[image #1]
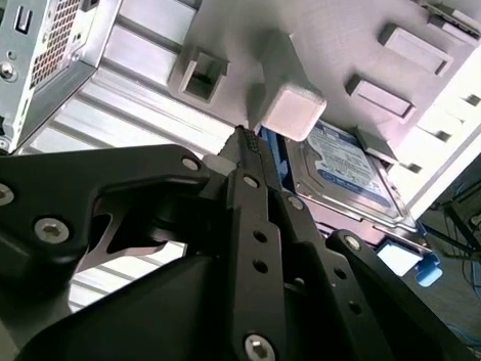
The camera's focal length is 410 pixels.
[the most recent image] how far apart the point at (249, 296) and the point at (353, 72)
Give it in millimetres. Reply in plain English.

The real-world distance between the point at (249, 296) and the point at (353, 72) is approximately 313 millimeters.

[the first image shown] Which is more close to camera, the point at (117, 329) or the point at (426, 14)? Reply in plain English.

Depth-wise, of the point at (117, 329) and the point at (426, 14), the nearer is the point at (117, 329).

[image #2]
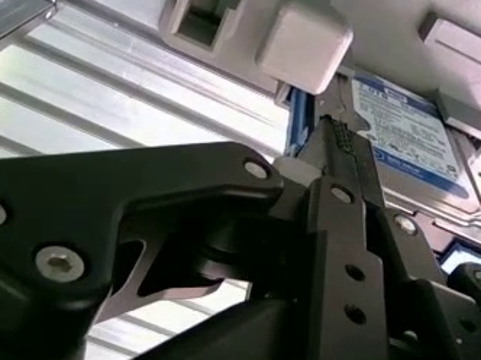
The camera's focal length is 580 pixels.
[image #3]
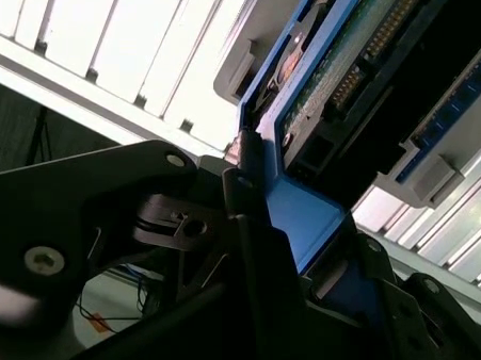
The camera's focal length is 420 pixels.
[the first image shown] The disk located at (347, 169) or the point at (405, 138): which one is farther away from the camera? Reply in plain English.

Checking the disk located at (347, 169) against the point at (405, 138), the farther from the camera turns out to be the point at (405, 138).

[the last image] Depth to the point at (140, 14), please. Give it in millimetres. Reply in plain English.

From the lens, the point at (140, 14) is about 303 millimeters away.

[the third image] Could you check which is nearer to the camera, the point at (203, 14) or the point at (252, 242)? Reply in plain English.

Between the point at (252, 242) and the point at (203, 14), the nearer to the camera turns out to be the point at (252, 242).

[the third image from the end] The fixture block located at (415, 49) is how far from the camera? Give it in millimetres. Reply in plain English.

The distance from the camera to the fixture block located at (415, 49) is 329 millimeters.

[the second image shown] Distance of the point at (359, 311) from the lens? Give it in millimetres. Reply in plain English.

The z-distance from the camera to the point at (359, 311) is 84 millimeters.

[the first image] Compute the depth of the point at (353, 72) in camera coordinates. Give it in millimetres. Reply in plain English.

The image puts the point at (353, 72) at a depth of 350 millimeters.

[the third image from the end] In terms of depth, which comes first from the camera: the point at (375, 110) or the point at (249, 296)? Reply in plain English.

In the comparison between the point at (375, 110) and the point at (249, 296), the closer to the camera is the point at (249, 296).

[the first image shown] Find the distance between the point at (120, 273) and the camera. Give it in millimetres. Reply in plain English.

The distance from the camera to the point at (120, 273) is 480 millimeters.

